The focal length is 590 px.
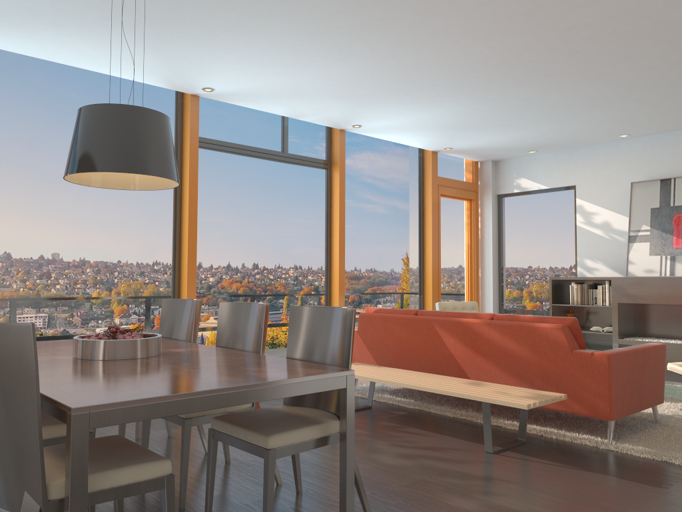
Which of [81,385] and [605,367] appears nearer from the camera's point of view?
[81,385]

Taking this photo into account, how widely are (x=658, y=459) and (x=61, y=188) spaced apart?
5485 mm

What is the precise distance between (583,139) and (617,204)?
1.06m

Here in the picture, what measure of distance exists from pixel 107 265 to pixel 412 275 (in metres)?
4.73

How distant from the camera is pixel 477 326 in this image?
452 cm

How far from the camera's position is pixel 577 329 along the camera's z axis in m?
4.06

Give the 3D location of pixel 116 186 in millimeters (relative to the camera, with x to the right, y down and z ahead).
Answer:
(-1255, -361, 3307)

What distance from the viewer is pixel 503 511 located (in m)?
2.82

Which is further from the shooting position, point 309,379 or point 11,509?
point 309,379

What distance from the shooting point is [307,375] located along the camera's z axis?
2.40m

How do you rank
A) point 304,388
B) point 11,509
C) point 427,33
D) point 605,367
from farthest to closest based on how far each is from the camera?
point 427,33, point 605,367, point 304,388, point 11,509

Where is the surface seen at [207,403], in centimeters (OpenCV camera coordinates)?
(-47, 54, 207)

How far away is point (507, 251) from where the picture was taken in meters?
9.96

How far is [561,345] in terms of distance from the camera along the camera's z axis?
4.03m

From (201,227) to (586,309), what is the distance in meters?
5.67

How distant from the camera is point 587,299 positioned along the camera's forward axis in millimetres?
8269

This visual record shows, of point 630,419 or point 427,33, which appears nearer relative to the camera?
point 630,419

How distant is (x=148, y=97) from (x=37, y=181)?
150 centimetres

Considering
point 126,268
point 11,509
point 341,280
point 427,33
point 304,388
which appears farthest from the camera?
point 341,280

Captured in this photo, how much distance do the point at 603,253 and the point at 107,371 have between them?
7878mm

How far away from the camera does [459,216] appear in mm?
9912

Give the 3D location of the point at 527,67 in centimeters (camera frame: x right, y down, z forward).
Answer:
(179, -176, 567)

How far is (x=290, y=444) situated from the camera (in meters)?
2.42
